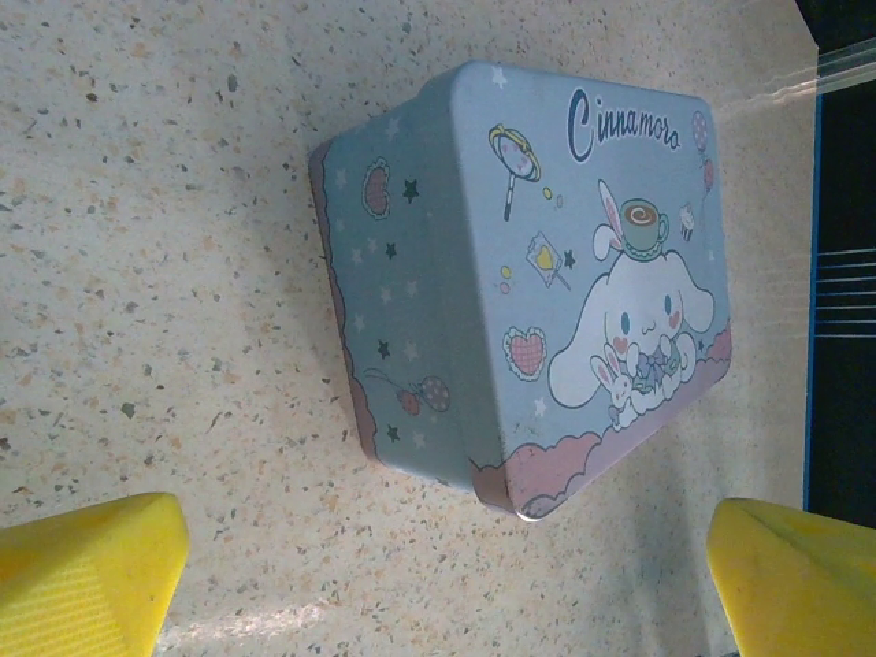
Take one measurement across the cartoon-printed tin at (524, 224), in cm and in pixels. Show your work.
Real span ≈ 12.7 cm
Edges: (498, 65), (570, 495)
Span in the image = √((570 - 498)² + (495 - 65)²) = 436 px
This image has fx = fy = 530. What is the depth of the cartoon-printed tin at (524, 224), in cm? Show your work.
Depth = focal length · real span / span in the image = 530 · 12.7 / 436 = 15.4 cm
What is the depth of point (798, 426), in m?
0.608
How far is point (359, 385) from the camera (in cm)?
19.2
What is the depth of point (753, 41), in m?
0.517
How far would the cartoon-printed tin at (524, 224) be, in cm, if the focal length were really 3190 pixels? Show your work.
Depth = focal length · real span / span in the image = 3190 · 12.7 / 436 = 92.9 cm
